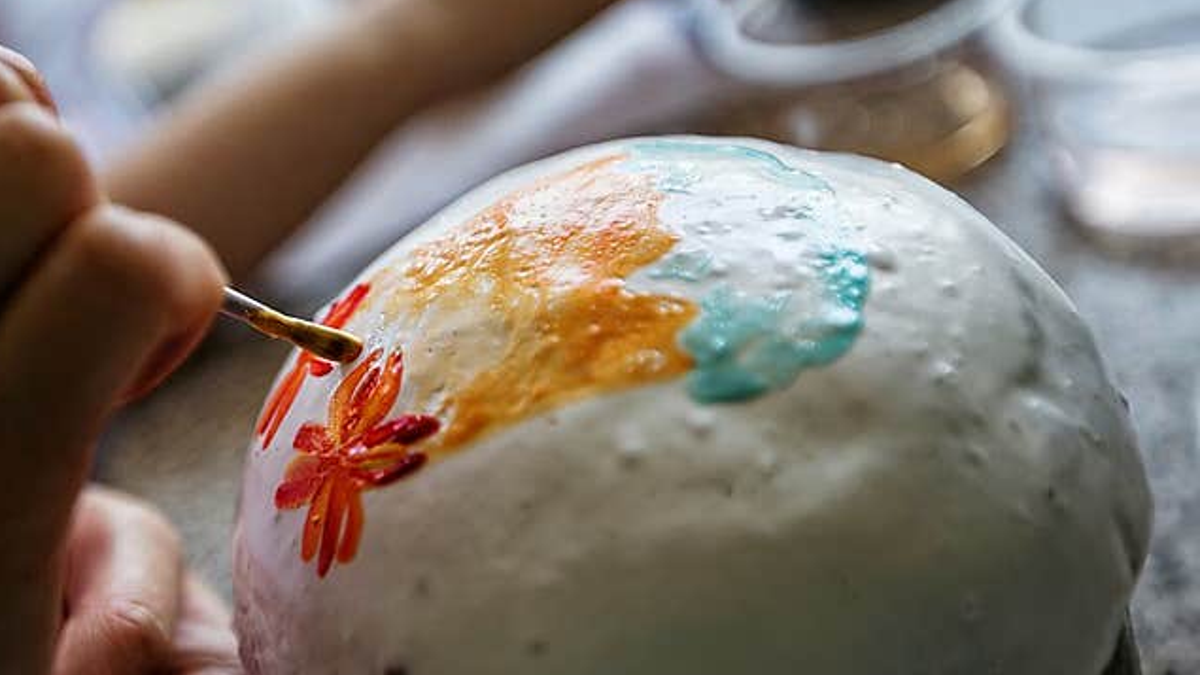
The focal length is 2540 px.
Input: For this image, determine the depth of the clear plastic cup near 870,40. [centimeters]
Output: In this image, the depth of the clear plastic cup near 870,40 is roughly 60.9cm.
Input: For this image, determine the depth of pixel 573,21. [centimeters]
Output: In this image, the depth of pixel 573,21 is roughly 68.4cm.
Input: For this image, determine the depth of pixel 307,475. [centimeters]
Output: In this image, the depth of pixel 307,475 is roughly 34.8cm.
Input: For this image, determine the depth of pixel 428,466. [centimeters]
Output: In this image, the depth of pixel 428,466 is roughly 33.1cm.
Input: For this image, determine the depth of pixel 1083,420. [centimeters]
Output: In this image, the depth of pixel 1083,420 is roughly 33.3cm.
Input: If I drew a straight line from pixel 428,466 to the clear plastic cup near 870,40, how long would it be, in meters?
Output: Pixel 428,466 and the clear plastic cup near 870,40 are 0.315m apart.
